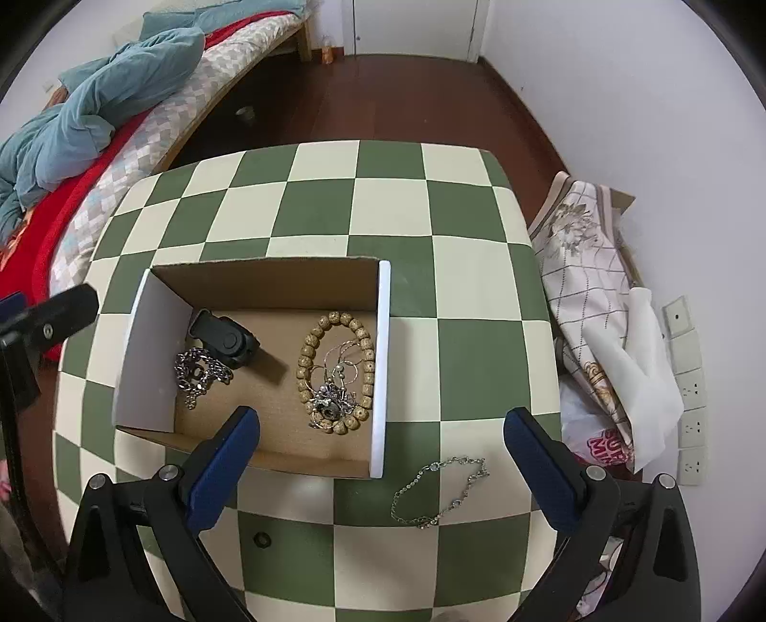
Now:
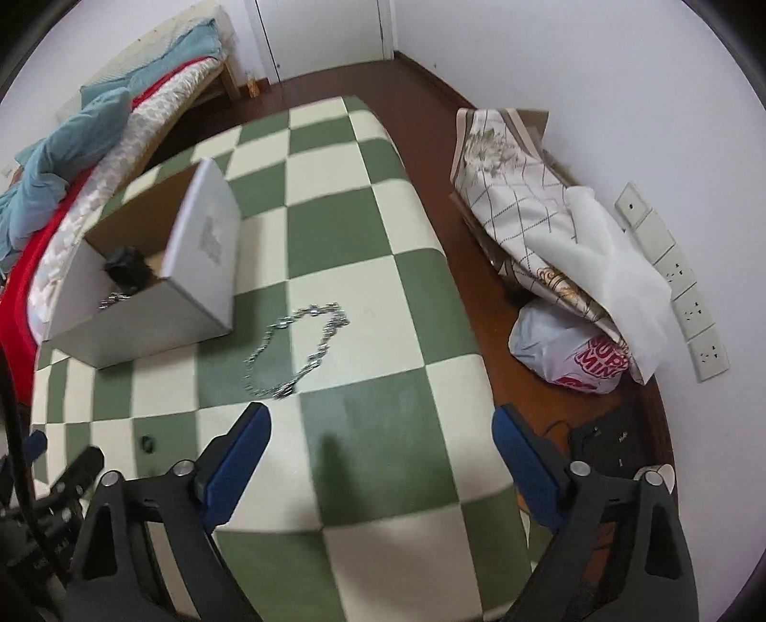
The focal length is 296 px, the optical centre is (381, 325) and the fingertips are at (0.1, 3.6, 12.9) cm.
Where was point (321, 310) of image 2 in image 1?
[469, 461]
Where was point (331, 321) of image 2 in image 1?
[476, 474]
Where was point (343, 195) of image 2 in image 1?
[495, 323]
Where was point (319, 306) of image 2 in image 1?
[468, 458]
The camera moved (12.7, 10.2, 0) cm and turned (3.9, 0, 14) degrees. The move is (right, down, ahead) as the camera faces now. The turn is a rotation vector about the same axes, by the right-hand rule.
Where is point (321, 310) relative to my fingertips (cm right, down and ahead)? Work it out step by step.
Same point in image 1: (469, 461)
Lens distortion: too large to triangulate
Estimated depth ~ 18.6 cm
Right of the camera = (x - centre x) * depth / focal length = (321 - 381) * 18.6 / 296 = -3.8 cm
Down from the camera = (y - centre y) * depth / focal length = (310 - 325) * 18.6 / 296 = -0.9 cm
Offset = (right, down, depth) - fingertips = (-3.8, -0.9, 18.6) - (0.1, 3.6, 12.9) = (-3.9, -4.5, 5.7) cm
Would the fingertips close on that exact spot? no
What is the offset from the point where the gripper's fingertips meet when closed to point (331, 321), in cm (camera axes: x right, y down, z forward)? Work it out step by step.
Same point in image 1: (476, 474)
Lens distortion: too large to triangulate
Estimated depth ~ 18.3 cm
Right of the camera = (x - centre x) * depth / focal length = (331 - 381) * 18.3 / 296 = -3.1 cm
Down from the camera = (y - centre y) * depth / focal length = (321 - 325) * 18.3 / 296 = -0.2 cm
Offset = (right, down, depth) - fingertips = (-3.1, -0.2, 18.3) - (0.1, 3.6, 12.9) = (-3.2, -3.8, 5.4) cm
Would the fingertips close on that exact spot? no
